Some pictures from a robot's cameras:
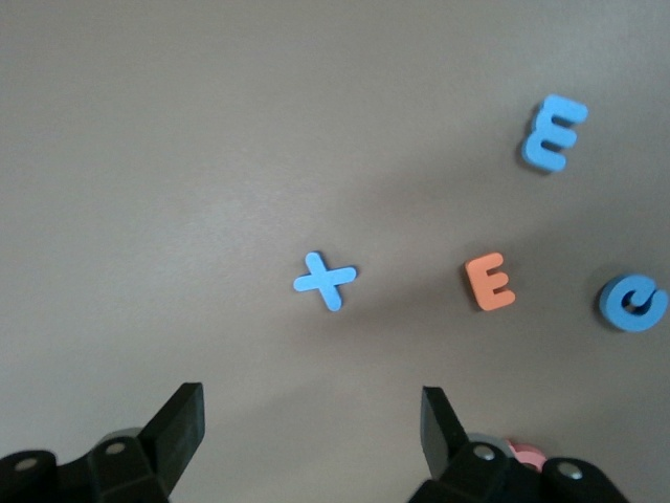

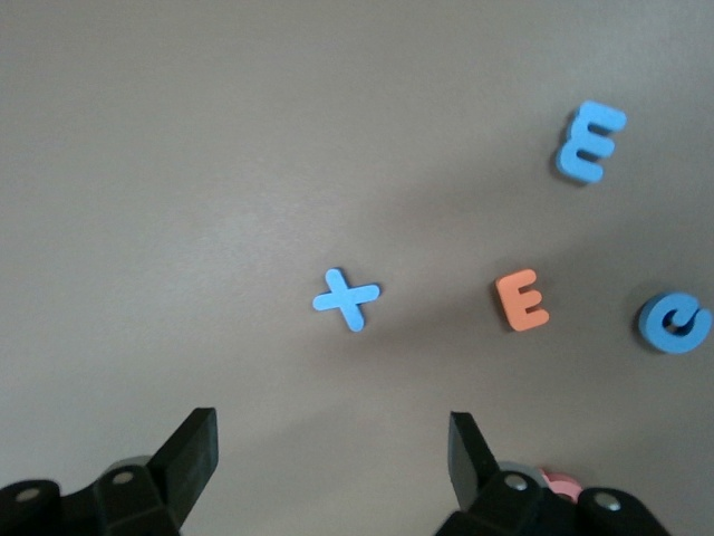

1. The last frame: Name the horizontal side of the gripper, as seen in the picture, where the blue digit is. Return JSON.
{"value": "right"}
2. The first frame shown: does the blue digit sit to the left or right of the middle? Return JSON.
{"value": "right"}
